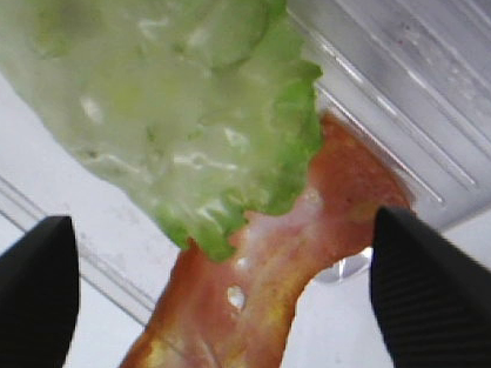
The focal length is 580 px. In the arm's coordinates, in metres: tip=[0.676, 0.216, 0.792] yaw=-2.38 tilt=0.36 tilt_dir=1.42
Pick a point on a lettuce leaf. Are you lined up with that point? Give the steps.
Lettuce leaf: at (153, 44)
Going straight down, the gripper lands at: (247, 178)
Offset right in the image ~ -0.025 m
Offset up in the image ~ 0.031 m
Image right, in the arm's axes = (cos(yaw), sin(yaw)) = (cos(-2.38), sin(-2.38)) = (-0.724, -0.690)
Image up, in the arm's axes = (-sin(yaw), cos(yaw)) = (0.690, -0.724)
Move = offset right * image right + offset up * image up = -0.025 * (-0.724, -0.690) + 0.031 * (0.690, -0.724) = (0.039, -0.005) m
New position = tip + move = (0.676, 0.216) + (0.039, -0.005) = (0.715, 0.211) m
Distance to move = sqrt(0.039**2 + (-0.005)**2) = 0.039 m
Lined up (within 0.02 m)? 0.039 >= 0.02, so no
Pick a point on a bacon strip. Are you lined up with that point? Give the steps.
Bacon strip: at (257, 280)
Going straight down, the gripper lands at: (247, 178)
Offset right in the image ~ 0.003 m
Offset up in the image ~ -0.052 m
Image right, in the arm's axes = (cos(yaw), sin(yaw)) = (cos(-2.38), sin(-2.38)) = (-0.724, -0.690)
Image up, in the arm's axes = (-sin(yaw), cos(yaw)) = (0.690, -0.724)
Move = offset right * image right + offset up * image up = 0.003 * (-0.724, -0.690) + (-0.052) * (0.690, -0.724) = (-0.038, 0.036) m
New position = tip + move = (0.676, 0.216) + (-0.038, 0.036) = (0.638, 0.252) m
Distance to move = sqrt((-0.038)**2 + 0.036**2) = 0.052 m
Lined up (within 0.02 m)? 0.052 >= 0.02, so no
